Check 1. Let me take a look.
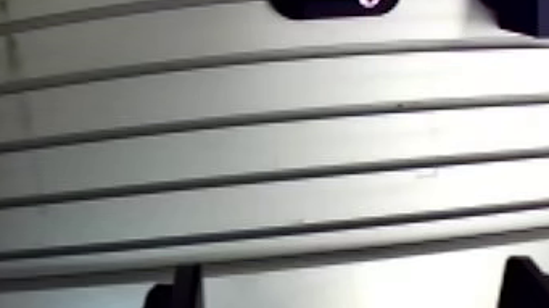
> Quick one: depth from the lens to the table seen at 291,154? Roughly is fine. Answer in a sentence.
The camera is 512 millimeters from the table seen at 291,154.
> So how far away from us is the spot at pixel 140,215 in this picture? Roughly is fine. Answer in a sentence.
Its depth is about 517 millimeters.
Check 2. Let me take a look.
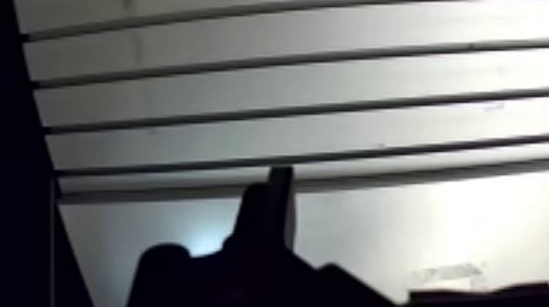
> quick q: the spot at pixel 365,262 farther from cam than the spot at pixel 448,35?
yep
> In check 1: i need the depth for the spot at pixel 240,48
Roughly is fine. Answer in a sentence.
It's roughly 485 millimeters from the lens.
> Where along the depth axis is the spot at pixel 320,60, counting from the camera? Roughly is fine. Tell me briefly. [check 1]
Approximately 492 millimeters.
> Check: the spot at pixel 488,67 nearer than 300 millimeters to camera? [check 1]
nope
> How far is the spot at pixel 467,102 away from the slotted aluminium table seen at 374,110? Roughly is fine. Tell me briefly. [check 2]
Estimated: 90 millimeters.
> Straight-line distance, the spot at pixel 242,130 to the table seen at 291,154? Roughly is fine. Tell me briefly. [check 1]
Somewhere around 46 millimeters.
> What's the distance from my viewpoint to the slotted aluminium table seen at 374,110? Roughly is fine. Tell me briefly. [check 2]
517 millimeters.
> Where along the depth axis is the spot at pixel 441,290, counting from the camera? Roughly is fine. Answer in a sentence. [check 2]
It's about 591 millimeters away.
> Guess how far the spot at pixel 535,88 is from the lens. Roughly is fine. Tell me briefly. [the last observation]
Roughly 496 millimeters.
